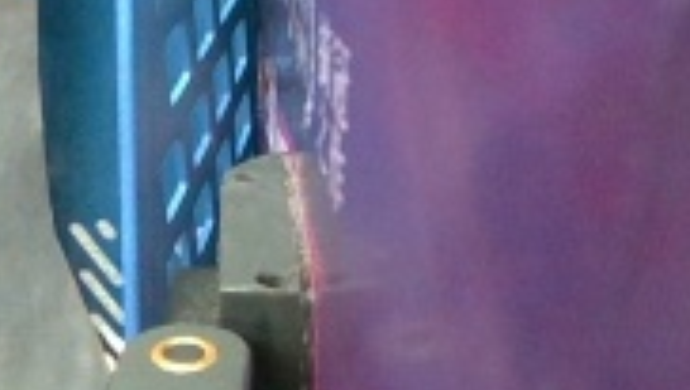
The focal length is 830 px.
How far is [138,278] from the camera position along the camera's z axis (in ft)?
0.40

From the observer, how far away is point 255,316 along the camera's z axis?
9.4 cm

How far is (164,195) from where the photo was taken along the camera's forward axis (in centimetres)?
13.1

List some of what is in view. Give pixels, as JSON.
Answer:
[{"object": "magazine", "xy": [669, 187]}]

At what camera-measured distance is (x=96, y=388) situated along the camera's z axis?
25.6 centimetres

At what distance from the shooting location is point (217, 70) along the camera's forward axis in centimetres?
16.5

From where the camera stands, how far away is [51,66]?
0.705 ft

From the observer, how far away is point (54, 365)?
0.23 m
